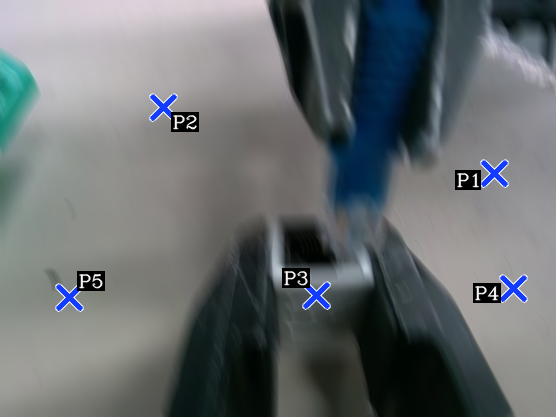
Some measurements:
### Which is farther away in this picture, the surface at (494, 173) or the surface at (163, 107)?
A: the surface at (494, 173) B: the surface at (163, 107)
B

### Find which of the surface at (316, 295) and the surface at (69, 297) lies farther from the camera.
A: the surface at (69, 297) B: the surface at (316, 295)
A

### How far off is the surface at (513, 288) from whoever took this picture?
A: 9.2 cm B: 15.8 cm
A

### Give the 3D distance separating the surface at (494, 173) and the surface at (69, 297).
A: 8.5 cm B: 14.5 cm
B

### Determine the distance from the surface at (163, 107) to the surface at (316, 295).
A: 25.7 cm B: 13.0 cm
B

